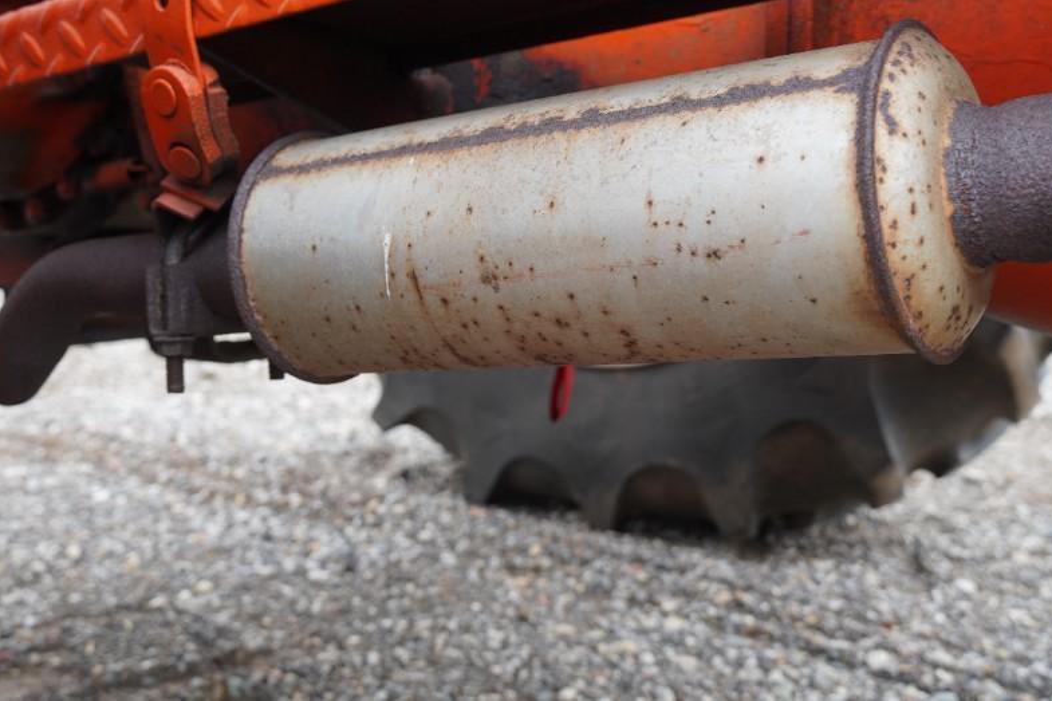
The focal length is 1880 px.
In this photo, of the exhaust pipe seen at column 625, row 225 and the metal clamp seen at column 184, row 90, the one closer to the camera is the exhaust pipe.
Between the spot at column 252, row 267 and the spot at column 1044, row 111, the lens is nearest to the spot at column 1044, row 111.
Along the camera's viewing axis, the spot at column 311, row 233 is 1151 mm out.
